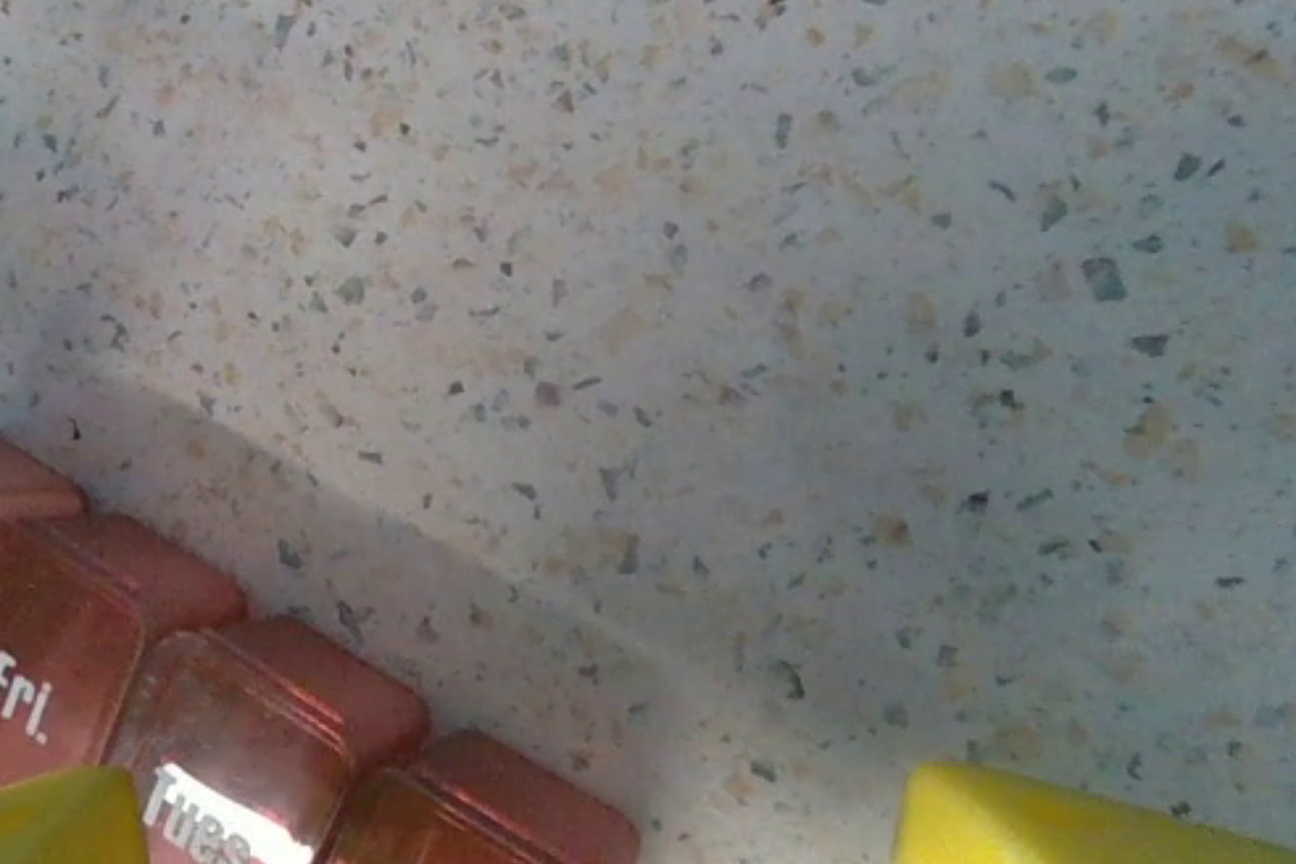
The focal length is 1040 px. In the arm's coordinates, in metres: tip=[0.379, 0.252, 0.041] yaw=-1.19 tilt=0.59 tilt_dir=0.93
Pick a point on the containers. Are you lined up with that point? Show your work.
Containers: at (222, 804)
Going straight down, the gripper lands at: (596, 738)
Offset right in the image ≈ -0.036 m
Offset up in the image ≈ -0.005 m
Image right, in the arm's axes = (cos(yaw), sin(yaw)) = (cos(-1.19), sin(-1.19)) = (0.372, -0.928)
Image up, in the arm's axes = (-sin(yaw), cos(yaw)) = (0.928, 0.372)
Move = offset right × image right + offset up × image up = -0.036 × (0.372, -0.928) + (-0.005) × (0.928, 0.372) = (-0.018, 0.032) m
Goal = tip + move = (0.379, 0.252) + (-0.018, 0.032) = (0.361, 0.284) m
Distance to move = √((-0.018)² + 0.032²) = 0.037 m
Lined up (within 0.02 m)? 0.037 ≥ 0.02, so no
